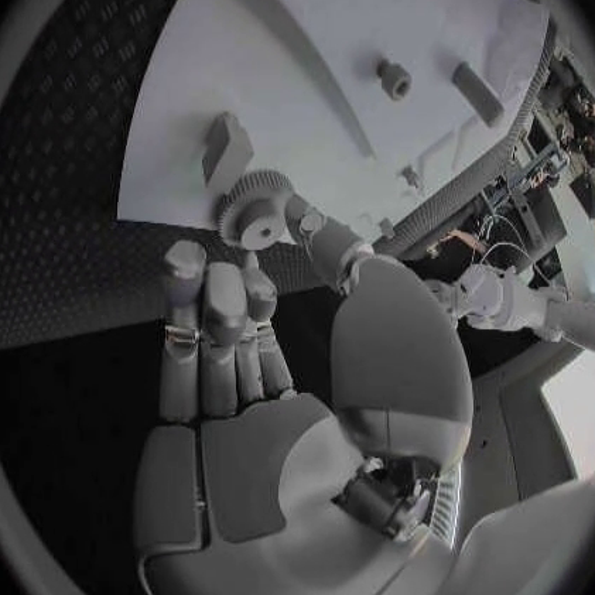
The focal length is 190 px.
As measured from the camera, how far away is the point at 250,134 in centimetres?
8.4

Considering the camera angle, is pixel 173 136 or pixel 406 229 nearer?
pixel 173 136

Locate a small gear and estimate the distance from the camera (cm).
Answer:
(256, 208), 11.4 cm

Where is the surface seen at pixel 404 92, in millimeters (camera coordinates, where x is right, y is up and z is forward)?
(51, 76, 60)

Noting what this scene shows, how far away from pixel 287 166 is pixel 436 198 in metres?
0.374

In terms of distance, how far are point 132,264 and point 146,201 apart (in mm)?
63

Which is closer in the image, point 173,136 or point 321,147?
point 173,136

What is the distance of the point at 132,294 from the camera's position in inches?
5.62

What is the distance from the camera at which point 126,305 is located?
150mm

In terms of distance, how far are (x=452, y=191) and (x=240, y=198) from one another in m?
0.476

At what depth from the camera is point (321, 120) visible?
9.3cm

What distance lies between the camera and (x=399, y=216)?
0.301 m

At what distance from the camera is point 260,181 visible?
10.6 centimetres

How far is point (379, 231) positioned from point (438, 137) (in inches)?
7.36

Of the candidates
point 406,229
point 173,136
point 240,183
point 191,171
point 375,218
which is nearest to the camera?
point 173,136

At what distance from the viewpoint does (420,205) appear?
31.2 centimetres

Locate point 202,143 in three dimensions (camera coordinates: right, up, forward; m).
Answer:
(-0.047, 0.060, 0.074)

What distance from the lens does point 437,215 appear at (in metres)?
0.450
